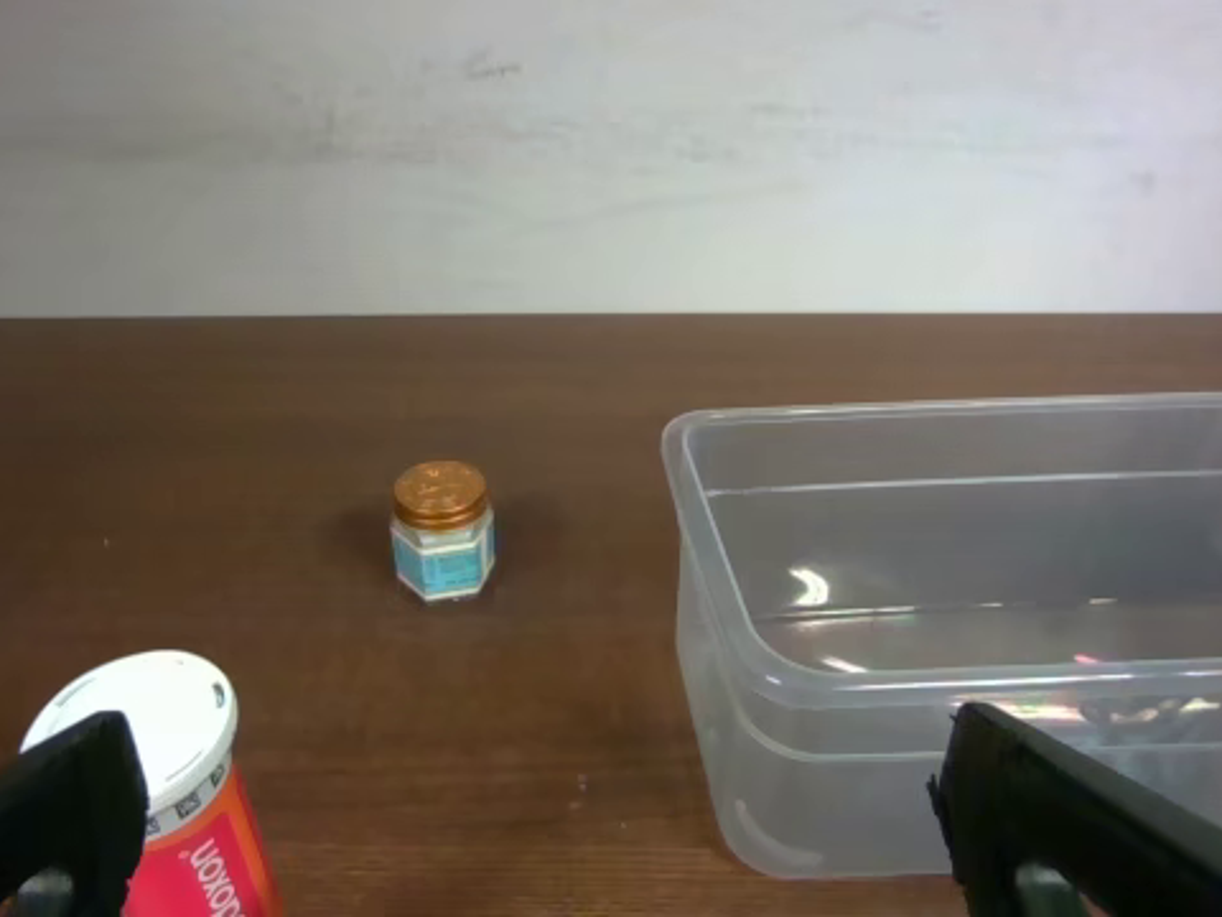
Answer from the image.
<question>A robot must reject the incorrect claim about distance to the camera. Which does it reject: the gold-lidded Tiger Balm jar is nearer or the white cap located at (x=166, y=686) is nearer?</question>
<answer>the gold-lidded Tiger Balm jar is nearer</answer>
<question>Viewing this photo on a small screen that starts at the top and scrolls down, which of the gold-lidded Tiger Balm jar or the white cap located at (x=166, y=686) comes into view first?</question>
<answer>the gold-lidded Tiger Balm jar</answer>
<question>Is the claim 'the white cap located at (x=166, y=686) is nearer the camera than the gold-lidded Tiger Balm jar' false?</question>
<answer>no</answer>
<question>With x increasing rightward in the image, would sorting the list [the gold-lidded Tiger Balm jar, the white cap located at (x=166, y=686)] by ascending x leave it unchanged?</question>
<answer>no</answer>
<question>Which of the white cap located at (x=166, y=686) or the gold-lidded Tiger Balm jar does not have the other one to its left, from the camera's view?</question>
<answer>the white cap</answer>
